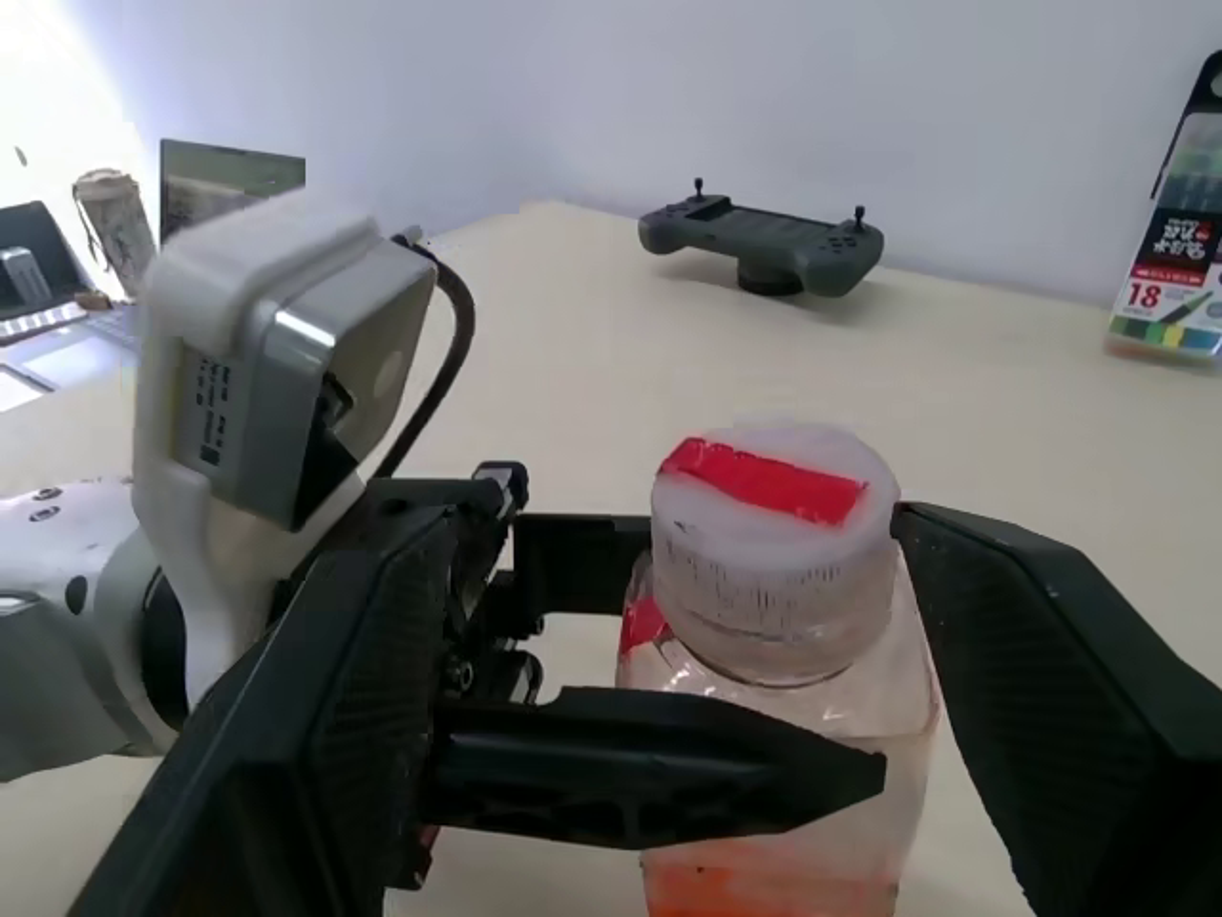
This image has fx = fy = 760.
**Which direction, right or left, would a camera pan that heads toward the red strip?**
Right.

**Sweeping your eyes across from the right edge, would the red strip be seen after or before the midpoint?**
Before.

